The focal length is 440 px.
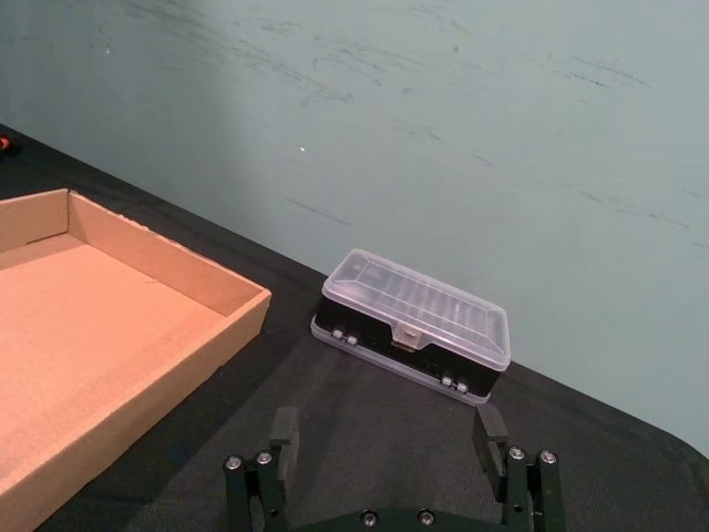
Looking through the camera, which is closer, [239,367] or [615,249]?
[239,367]

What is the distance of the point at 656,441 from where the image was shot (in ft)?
1.241

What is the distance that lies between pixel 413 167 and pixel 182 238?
0.352m

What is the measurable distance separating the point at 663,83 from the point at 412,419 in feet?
1.615

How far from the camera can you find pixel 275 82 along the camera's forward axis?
0.661 metres

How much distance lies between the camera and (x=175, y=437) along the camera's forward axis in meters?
0.243

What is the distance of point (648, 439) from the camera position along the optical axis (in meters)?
0.378

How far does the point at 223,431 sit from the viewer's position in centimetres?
25.5

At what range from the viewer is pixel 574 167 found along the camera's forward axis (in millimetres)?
563

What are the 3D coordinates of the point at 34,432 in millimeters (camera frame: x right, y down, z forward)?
(-162, 84, 219)

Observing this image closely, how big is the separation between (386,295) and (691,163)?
43.7 centimetres

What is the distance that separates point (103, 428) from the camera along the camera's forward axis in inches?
7.75

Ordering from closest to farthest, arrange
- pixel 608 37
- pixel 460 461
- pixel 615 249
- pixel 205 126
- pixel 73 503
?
pixel 73 503
pixel 460 461
pixel 608 37
pixel 615 249
pixel 205 126

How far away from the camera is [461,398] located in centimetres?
34.4

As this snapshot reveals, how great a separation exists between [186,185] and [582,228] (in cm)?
64.3

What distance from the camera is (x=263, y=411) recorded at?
27.7 cm

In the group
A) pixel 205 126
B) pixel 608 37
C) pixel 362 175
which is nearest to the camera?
pixel 608 37

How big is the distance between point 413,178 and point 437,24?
0.202m

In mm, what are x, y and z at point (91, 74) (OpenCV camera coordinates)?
(-462, -338, 761)

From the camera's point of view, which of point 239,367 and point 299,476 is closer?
point 299,476

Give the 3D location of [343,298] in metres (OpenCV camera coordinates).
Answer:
(-0.008, 0.025, 0.339)

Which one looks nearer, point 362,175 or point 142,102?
point 362,175

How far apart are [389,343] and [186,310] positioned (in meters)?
0.160
